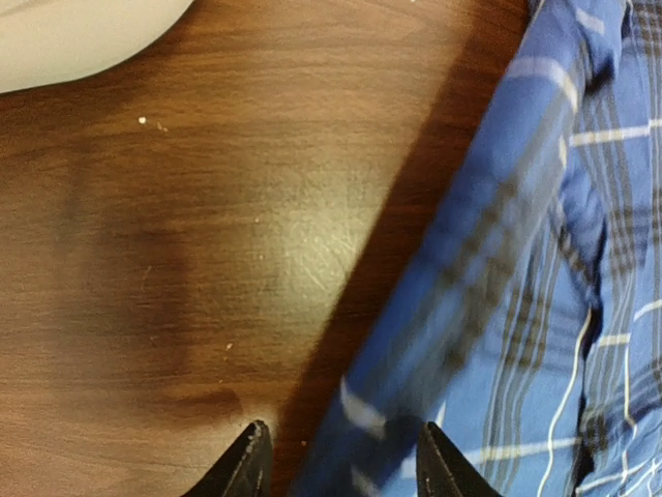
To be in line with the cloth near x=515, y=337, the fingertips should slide 8 cm right.
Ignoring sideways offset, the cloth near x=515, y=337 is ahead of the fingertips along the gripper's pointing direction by 6 cm.
